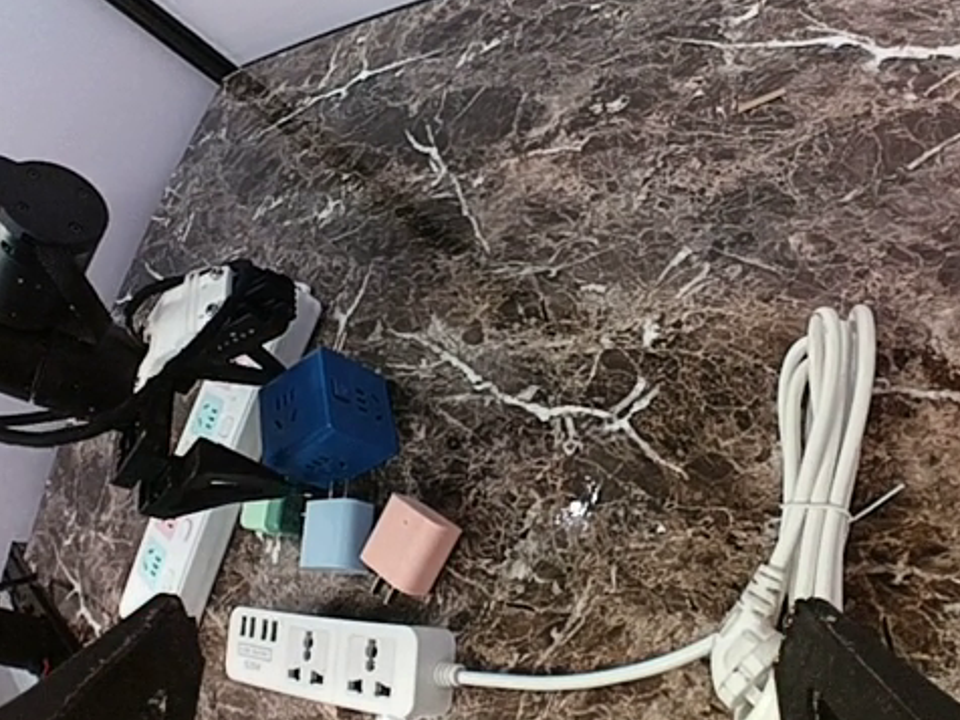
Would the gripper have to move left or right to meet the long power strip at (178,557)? left
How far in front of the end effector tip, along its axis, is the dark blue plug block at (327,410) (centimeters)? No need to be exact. 25
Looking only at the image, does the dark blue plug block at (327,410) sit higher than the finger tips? yes
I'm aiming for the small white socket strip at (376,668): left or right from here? left
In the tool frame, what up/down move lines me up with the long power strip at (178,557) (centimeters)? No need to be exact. 28 down
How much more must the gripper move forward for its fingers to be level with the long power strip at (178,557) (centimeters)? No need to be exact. 26
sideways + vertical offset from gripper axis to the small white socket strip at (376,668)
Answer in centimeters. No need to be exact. 6 to the left, then 22 down
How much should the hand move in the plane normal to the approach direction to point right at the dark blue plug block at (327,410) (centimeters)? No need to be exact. 9 to the left, then 13 down
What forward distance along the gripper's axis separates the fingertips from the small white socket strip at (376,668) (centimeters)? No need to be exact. 14
